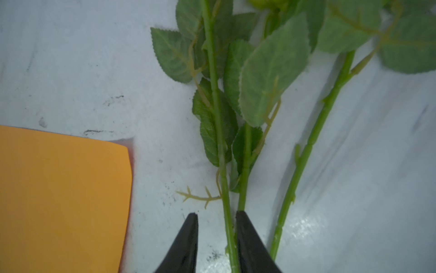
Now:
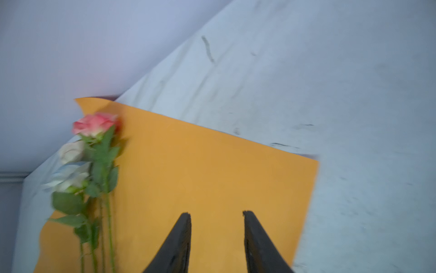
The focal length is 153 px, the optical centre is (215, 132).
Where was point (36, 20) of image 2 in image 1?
out of view
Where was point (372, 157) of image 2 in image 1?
[184, 127]
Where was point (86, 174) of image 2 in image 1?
out of view
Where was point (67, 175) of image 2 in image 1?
out of view
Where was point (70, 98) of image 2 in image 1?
out of view
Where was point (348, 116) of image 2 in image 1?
[158, 77]
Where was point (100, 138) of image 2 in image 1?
out of view
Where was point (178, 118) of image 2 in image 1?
out of view
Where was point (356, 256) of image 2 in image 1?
hidden
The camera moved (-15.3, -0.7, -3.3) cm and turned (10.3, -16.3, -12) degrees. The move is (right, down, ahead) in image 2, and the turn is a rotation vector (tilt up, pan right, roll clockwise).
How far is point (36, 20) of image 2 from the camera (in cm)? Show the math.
Same point in image 1: out of view, so can't triangulate
Depth: about 24.4 cm
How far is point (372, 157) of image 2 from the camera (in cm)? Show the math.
Same point in image 1: (184, 127)
Lens distortion: small
Corrected for the turn = (184, 127) rotated by (-10.3, 16.3, 12) degrees = (227, 153)
Shift in x = 227 - 372 = -145 px
Pixels from centre = 227 - 215 = 12 px
Depth = (focal length * move right - pixels from centre * move ahead) / shift = (153 * (-15.3) - 12 * (-3.3)) / (-145) = (-2340.9 - (-39.6)) / (-145) = -2301.3 / (-145) = 15.9 cm
